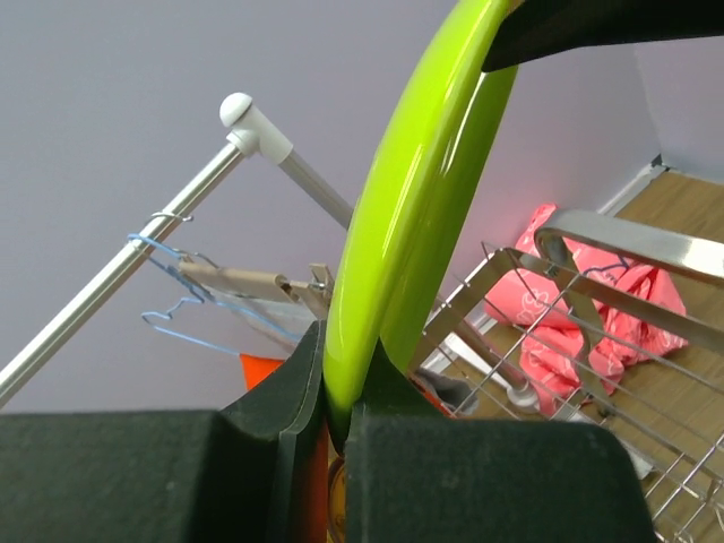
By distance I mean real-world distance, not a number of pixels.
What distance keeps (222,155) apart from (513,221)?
0.56m

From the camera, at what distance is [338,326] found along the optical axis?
0.289ft

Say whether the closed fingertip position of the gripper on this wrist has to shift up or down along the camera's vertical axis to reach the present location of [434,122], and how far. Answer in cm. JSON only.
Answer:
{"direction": "up", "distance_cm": 4.7}

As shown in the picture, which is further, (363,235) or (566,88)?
(566,88)

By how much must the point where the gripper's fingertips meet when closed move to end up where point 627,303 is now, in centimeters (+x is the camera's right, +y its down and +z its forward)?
(18.5, -0.1, 14.9)

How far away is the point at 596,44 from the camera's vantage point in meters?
0.12

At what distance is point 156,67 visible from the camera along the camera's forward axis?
0.50 meters

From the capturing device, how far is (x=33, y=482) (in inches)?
1.21

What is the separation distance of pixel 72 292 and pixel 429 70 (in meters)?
0.62

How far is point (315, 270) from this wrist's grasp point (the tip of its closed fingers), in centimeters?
17.6

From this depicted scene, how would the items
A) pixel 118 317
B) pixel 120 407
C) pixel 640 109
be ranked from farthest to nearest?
pixel 640 109 → pixel 120 407 → pixel 118 317

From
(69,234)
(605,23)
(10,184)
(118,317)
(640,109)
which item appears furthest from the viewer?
(640,109)

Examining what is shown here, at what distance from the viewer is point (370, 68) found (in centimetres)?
58.2

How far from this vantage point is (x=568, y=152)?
2.477 ft

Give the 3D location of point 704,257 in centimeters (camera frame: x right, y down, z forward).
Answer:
(17.0, -1.0, 22.0)

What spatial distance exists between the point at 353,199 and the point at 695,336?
1.544 feet

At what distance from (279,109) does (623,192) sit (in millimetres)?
647

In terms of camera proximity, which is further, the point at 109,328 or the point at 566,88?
the point at 566,88

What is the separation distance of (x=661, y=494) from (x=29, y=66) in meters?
0.84

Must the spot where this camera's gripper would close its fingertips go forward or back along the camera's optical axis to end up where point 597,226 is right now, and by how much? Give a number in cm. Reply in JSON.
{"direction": "forward", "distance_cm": 12.3}

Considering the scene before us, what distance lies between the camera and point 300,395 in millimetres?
86

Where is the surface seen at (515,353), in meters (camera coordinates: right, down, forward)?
(0.250, 0.127, 0.736)

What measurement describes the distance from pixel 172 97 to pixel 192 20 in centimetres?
8.7

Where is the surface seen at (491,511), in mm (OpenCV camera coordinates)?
(8, 16, 29)

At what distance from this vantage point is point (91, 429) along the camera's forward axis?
3.3 cm

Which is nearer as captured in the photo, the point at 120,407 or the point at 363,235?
the point at 363,235

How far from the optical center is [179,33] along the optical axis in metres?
0.49
